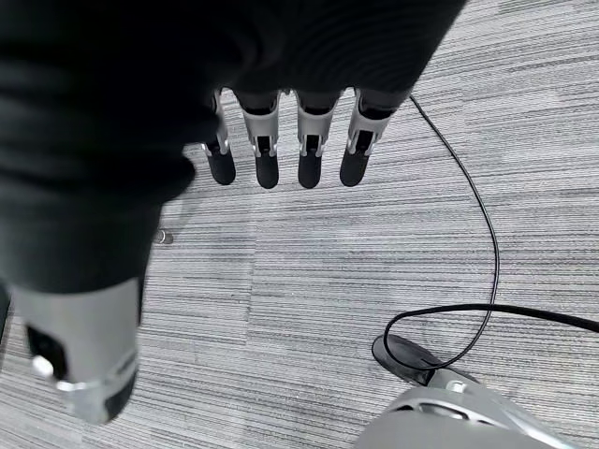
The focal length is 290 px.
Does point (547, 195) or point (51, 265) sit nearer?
point (51, 265)

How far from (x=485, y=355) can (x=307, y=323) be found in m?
0.33

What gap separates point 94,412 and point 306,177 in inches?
6.61

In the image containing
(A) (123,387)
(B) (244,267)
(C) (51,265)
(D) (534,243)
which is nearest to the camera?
(C) (51,265)

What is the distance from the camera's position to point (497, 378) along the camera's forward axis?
20.58 inches

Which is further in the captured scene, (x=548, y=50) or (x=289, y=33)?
(x=548, y=50)

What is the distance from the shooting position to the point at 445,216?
59.7 cm

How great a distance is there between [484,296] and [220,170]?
572 millimetres

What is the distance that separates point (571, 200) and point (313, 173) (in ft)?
2.00

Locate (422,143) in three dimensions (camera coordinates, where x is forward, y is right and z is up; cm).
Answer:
(64.3, 29.8, 20.7)

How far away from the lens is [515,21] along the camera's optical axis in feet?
2.10

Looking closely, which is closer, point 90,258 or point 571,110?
point 90,258

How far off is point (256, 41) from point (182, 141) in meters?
0.03

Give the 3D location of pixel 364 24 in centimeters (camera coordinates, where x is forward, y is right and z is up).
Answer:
(6.5, 1.7, 4.7)

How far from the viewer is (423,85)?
67.6 cm

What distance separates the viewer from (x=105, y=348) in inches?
2.79

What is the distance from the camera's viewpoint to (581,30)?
588 millimetres

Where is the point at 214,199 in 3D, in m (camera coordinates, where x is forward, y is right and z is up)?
(0.804, -0.192, 0.107)

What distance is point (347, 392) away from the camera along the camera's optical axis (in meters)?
0.59

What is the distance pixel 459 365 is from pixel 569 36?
2.321 ft

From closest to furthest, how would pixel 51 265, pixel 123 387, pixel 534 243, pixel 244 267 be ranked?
1. pixel 51 265
2. pixel 123 387
3. pixel 534 243
4. pixel 244 267

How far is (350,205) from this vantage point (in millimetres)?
662

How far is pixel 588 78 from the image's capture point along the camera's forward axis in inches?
22.32
